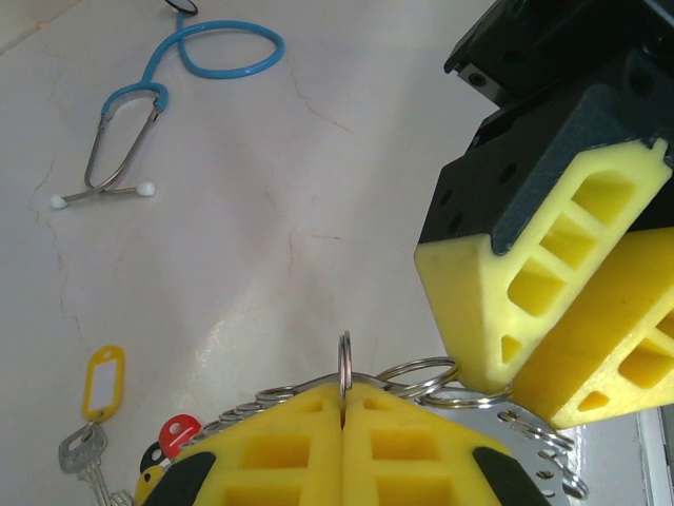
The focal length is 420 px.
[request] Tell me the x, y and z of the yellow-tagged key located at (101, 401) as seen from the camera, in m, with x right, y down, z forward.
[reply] (-0.140, 0.088, 0.243)
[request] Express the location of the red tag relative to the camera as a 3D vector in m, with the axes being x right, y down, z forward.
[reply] (-0.087, 0.098, 0.230)
